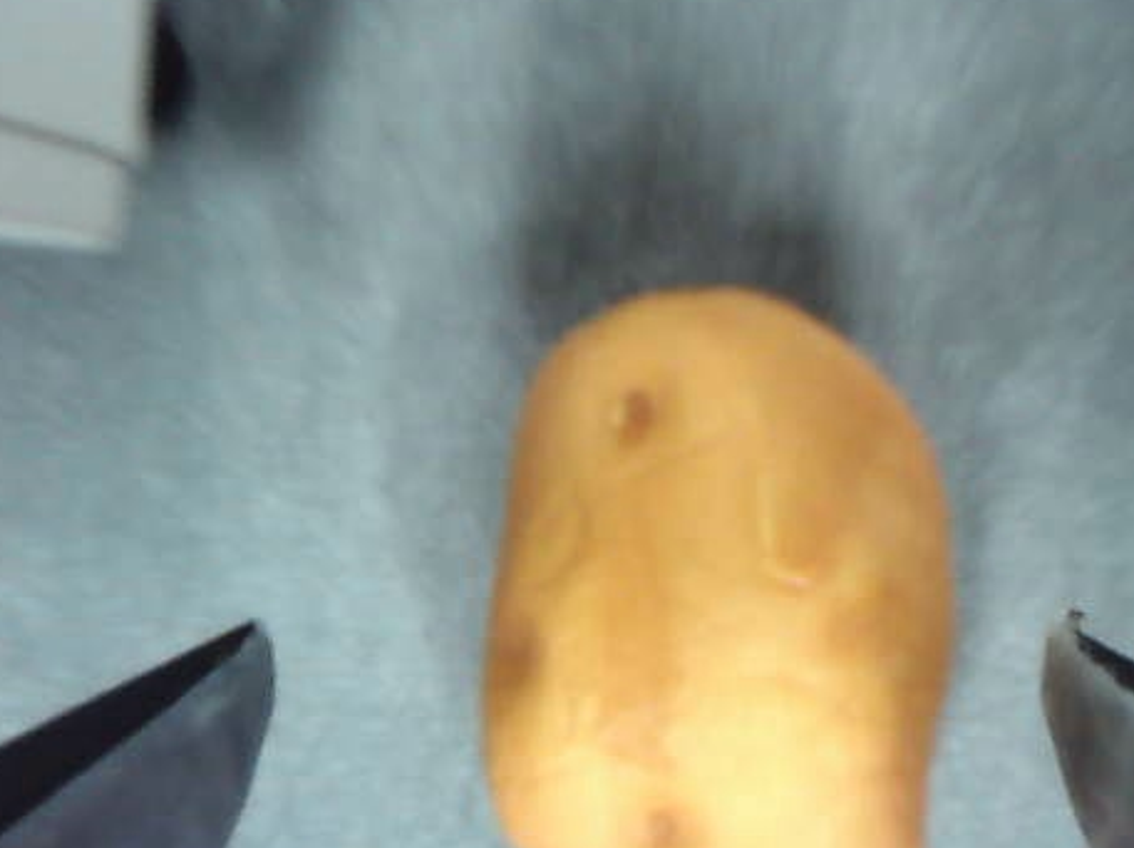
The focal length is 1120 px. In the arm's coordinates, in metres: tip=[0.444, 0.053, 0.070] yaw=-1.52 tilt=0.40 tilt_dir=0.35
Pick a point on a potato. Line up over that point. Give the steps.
Potato: at (720, 636)
Going straight down, the gripper lands at: (676, 651)
Error right in the image ≈ 0.006 m
Error up in the image ≈ 0.003 m
Image right, in the arm's axes = (cos(yaw), sin(yaw)) = (cos(-1.52), sin(-1.52)) = (0.051, -0.999)
Image up, in the arm's axes = (-sin(yaw), cos(yaw)) = (0.999, 0.051)
Move = error right × image right + error up × image up = 0.006 × (0.051, -0.999) + 0.003 × (0.999, 0.051) = (0.003, -0.006) m
Target = tip + move = (0.444, 0.053) + (0.003, -0.006) = (0.447, 0.047) m
Distance to move = √(0.003² + (-0.006)²) = 0.007 m
Lined up before the move (within 0.02 m)? 0.007 < 0.02, so yes
